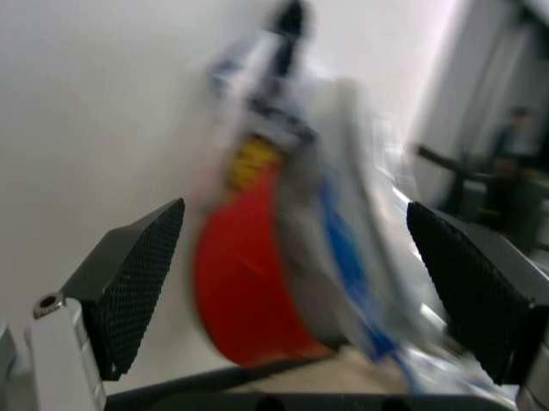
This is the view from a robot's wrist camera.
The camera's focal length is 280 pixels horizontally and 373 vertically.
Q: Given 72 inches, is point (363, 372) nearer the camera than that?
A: Yep.
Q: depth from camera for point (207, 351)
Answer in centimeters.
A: 57.3 centimeters.
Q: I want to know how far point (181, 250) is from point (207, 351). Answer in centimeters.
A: 21.4 centimeters.
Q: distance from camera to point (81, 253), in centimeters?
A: 38.8 centimeters.
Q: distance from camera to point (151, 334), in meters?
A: 0.489 meters.
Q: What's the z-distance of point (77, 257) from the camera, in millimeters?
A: 386 millimeters.
